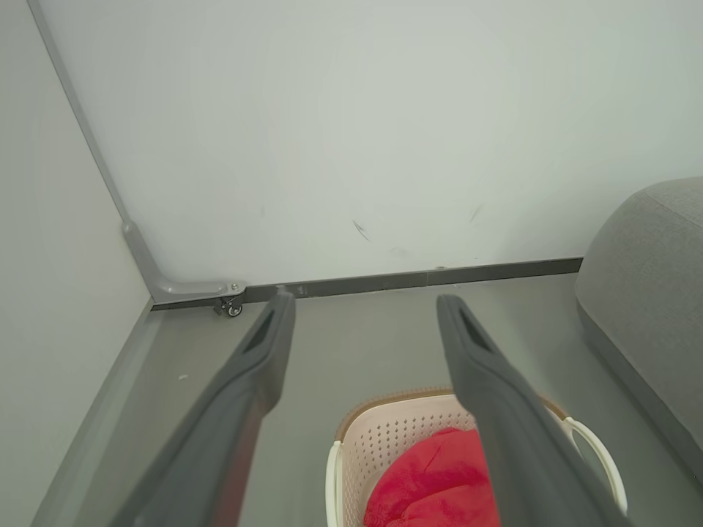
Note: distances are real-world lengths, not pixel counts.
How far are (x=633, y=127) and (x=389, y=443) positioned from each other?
80.3cm

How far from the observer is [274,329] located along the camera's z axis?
0.300 feet

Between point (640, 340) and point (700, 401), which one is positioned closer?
point (700, 401)

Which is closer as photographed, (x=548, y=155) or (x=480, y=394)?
(x=480, y=394)

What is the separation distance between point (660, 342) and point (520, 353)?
26.9 centimetres

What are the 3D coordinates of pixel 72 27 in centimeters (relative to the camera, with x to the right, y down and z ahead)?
(-47.8, -40.5, 60.9)

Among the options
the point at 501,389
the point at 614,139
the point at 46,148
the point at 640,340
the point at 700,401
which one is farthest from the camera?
the point at 614,139

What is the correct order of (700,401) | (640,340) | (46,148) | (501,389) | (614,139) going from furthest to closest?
1. (614,139)
2. (46,148)
3. (640,340)
4. (700,401)
5. (501,389)

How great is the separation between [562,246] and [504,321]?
0.281m

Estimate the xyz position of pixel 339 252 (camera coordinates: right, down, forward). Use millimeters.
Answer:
(-27, -26, 882)

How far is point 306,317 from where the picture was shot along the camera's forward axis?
0.876 m

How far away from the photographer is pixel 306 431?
0.640 meters

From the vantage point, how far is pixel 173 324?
0.894 meters

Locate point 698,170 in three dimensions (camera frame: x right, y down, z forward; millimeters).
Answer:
(821, -219, 773)

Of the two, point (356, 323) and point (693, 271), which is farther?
point (356, 323)

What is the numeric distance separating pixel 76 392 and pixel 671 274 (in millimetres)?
911

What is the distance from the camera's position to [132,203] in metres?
0.789

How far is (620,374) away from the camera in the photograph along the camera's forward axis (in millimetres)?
600

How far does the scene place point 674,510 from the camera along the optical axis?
0.468 m

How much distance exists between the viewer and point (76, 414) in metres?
0.587

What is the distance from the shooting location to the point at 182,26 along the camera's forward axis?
61.5cm

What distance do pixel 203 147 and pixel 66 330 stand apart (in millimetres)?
400

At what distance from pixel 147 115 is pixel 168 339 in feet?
1.598
